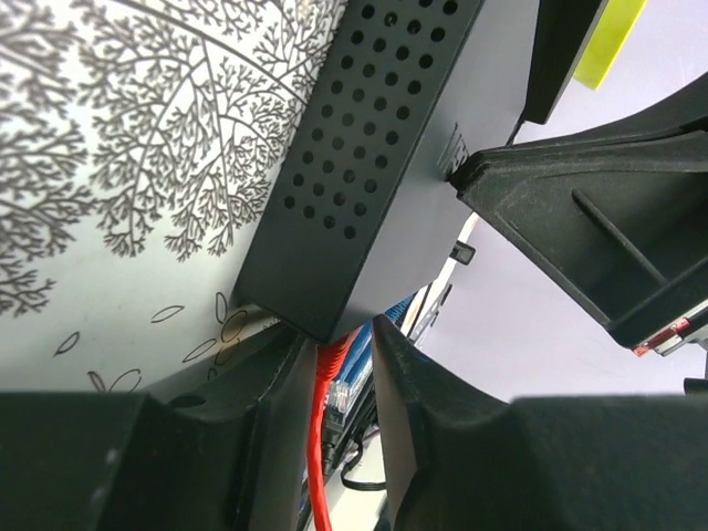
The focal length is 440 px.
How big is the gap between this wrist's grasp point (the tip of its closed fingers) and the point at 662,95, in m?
0.590

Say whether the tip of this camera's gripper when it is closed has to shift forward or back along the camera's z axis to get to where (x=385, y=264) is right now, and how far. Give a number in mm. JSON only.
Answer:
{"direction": "back", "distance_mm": 41}

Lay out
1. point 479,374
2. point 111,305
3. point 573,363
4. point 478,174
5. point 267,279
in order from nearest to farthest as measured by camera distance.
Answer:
point 111,305 < point 267,279 < point 478,174 < point 573,363 < point 479,374

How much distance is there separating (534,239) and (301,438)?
0.308 ft

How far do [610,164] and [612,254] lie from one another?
0.039 meters

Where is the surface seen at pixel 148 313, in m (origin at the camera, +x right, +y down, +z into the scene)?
(-0.034, 0.008, 0.075)

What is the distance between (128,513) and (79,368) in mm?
41

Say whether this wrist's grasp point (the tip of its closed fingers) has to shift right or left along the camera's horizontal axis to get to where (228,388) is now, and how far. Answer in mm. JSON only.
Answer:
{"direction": "left", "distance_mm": 20}

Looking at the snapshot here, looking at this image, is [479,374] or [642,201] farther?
[479,374]

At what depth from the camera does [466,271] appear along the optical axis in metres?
0.713

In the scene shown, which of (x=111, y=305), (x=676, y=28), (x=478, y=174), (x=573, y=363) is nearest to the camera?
(x=111, y=305)

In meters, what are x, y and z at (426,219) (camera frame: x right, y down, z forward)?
(0.024, -0.014, 0.126)

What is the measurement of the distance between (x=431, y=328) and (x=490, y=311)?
11.2 cm

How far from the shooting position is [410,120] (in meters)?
0.084

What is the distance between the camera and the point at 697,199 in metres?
0.141

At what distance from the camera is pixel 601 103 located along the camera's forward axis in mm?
555

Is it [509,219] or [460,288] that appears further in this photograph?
[460,288]

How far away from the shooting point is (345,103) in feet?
0.285

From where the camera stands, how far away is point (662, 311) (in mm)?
144

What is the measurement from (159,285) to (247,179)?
0.025m

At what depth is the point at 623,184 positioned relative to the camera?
0.432 feet

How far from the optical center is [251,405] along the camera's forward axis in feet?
0.233

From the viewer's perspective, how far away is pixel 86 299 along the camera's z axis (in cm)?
6.2

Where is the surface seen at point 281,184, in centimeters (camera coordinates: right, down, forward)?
(-1.4, -1.8, 9.2)

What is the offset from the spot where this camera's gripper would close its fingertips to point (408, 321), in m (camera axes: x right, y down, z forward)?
(0.067, 0.036, 0.301)

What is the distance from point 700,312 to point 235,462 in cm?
15.9

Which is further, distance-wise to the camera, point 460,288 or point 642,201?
point 460,288
